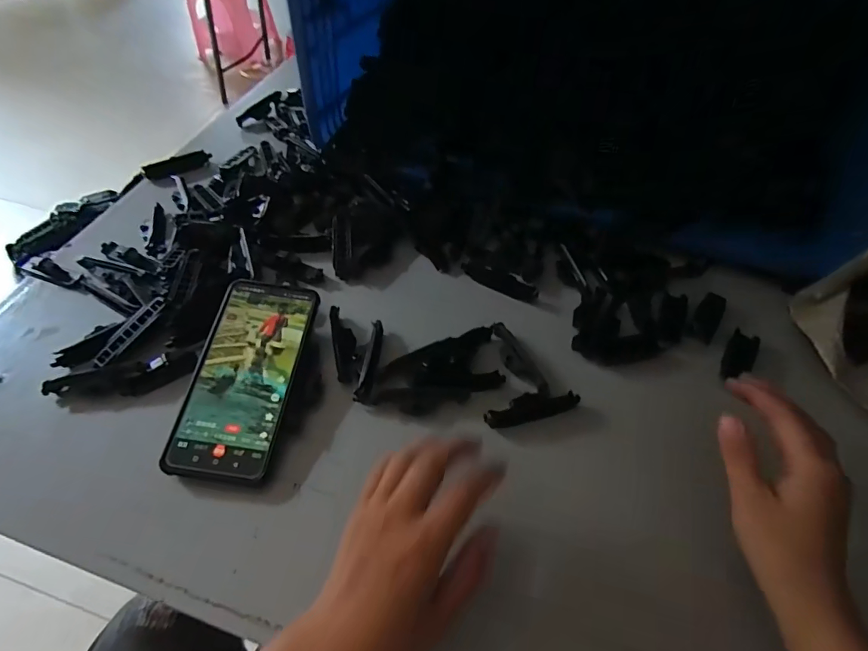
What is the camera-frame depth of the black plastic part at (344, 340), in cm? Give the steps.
Edges: (338, 307), (348, 384)
Actual size parallel to the image plane ≈ 7.0 cm
Size in the image = √((348 − 338)² + (384 − 307)²) = 78 px
Focal length ≈ 450 px
Distance from the camera = focal length × actual size ÷ size in the image = 450 × 7.0 ÷ 78 = 40.4 cm
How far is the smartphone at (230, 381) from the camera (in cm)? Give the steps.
Edges: (270, 284), (209, 479)
Actual size parallel to the image plane ≈ 16.6 cm
Size in the image = √((270 − 209)² + (479 − 284)²) = 204 px
Distance from the camera = focal length × actual size ÷ size in the image = 450 × 16.6 ÷ 204 = 36.6 cm
